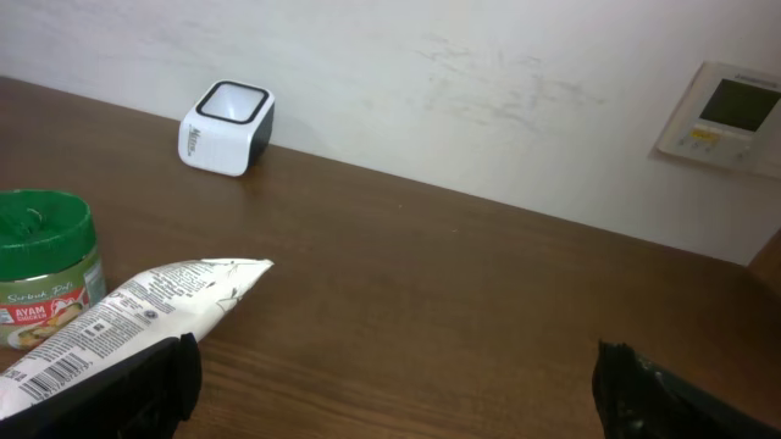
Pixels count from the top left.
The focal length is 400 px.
how far to the barcode at pixel x=68, y=366 from the fingertips
[A] 10.5 cm
[B] 74.4 cm
[C] 38.7 cm
[D] 20.2 cm
Answer: D
How far sideways must you move the gripper to be aligned with the green round lid?
[A] 20.3 cm to the right
[B] 20.3 cm to the left
Answer: B
Would the hand remain short of the green round lid following a 7.4 cm forward move along its axis?
[A] Yes
[B] No
Answer: A
